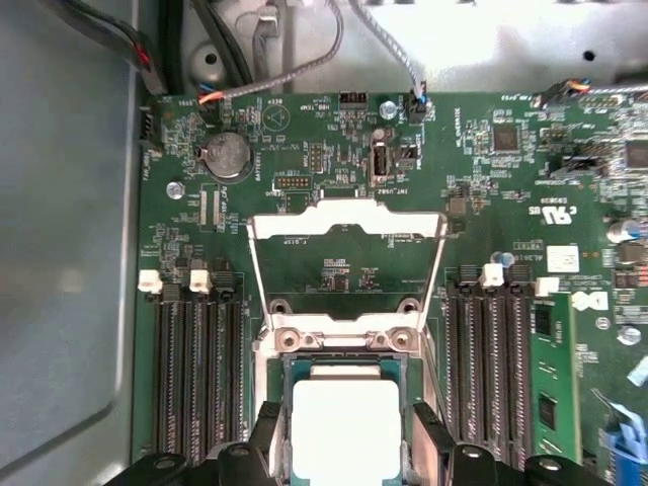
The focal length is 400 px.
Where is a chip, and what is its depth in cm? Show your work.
Pixel: (504, 134)
Edge pixels: (506, 125), (506, 151)
Size in pixels = 151 - 125 = 26 px
Actual size ~ 1.2 cm
Depth = focal length * actual size / size in pixels = 400 * 1.2 / 26 = 18.5 cm
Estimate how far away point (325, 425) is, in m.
0.158
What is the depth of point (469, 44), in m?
0.195
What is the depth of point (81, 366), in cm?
14.0
